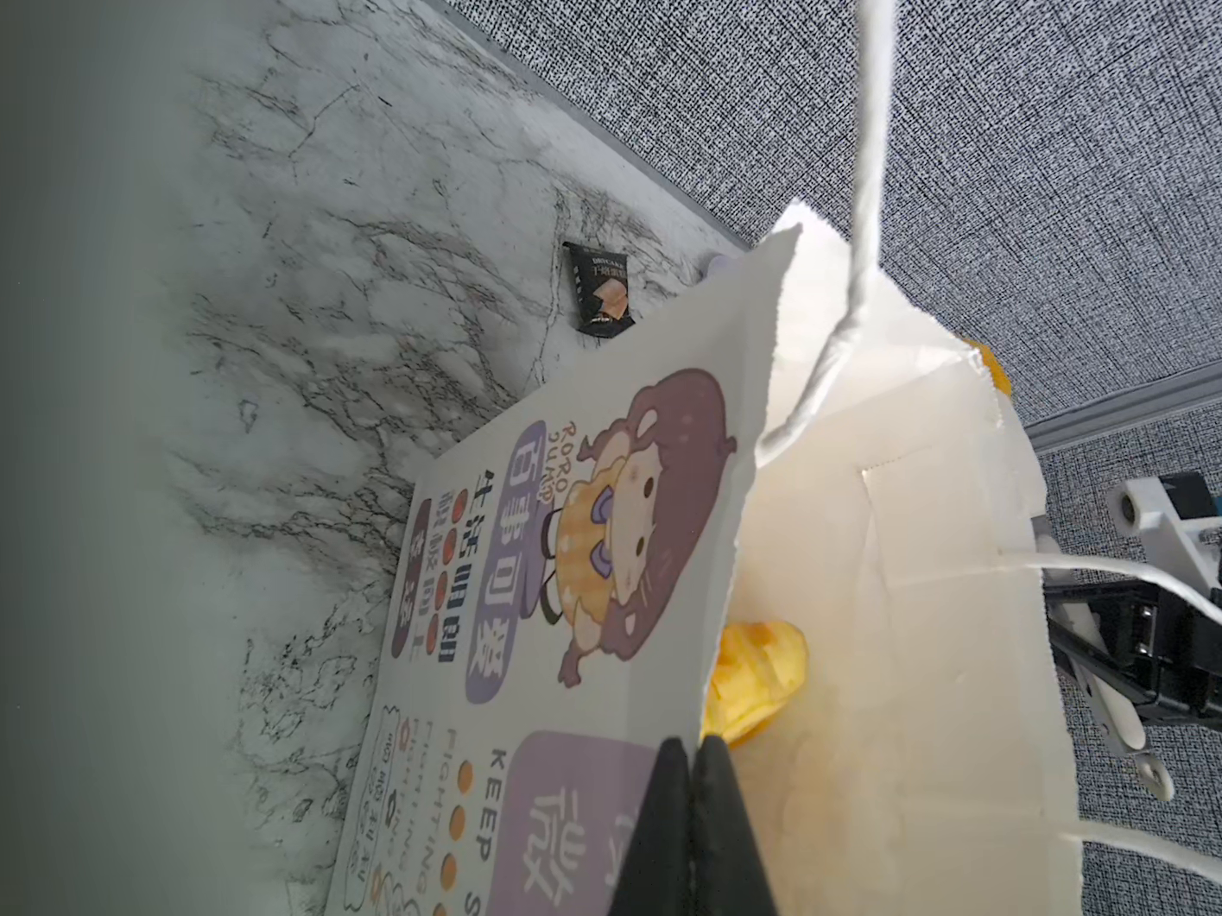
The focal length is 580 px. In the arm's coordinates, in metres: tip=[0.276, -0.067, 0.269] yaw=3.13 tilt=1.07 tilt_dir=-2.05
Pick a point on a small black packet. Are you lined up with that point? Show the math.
Small black packet: pixel (599, 300)
Going straight down, the gripper lands at: (584, 763)
Error right in the picture ~ 0.119 m
Error up in the picture ~ 0.279 m
Picture right, in the arm's axes = (cos(yaw), sin(yaw)) = (cos(3.13), sin(3.13)) = (-1.000, 0.012)
Picture up, in the arm's axes = (-sin(yaw), cos(yaw)) = (-0.012, -1.000)
Move = error right * picture right + error up * picture up = 0.119 * (-1.000, 0.012) + 0.279 * (-0.012, -1.000) = (-0.122, -0.278) m
New position = tip + move = (0.276, -0.067) + (-0.122, -0.278) = (0.154, -0.345) m
Distance to move = sqrt((-0.122)**2 + (-0.278)**2) = 0.304 m
Lined up (within 0.02 m)? 0.304 >= 0.02, so no
